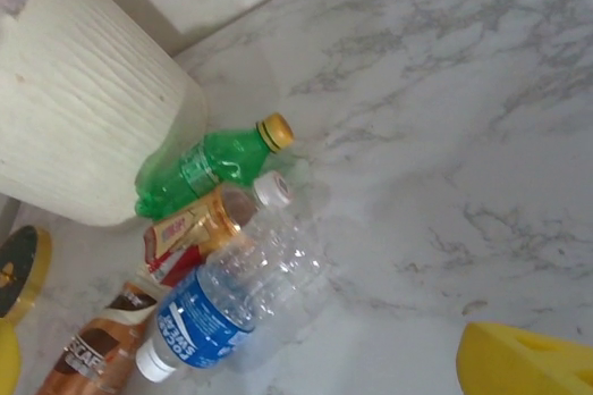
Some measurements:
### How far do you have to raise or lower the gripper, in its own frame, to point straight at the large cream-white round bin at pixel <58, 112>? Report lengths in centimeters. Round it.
down: 4 cm

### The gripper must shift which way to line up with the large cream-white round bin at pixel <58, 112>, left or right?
left

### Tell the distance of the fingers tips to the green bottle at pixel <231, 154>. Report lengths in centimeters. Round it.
29 cm

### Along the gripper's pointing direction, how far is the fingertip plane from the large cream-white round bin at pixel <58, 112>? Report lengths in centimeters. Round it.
30 cm

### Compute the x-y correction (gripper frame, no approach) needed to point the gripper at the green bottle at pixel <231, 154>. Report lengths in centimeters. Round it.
left: 1 cm; down: 7 cm

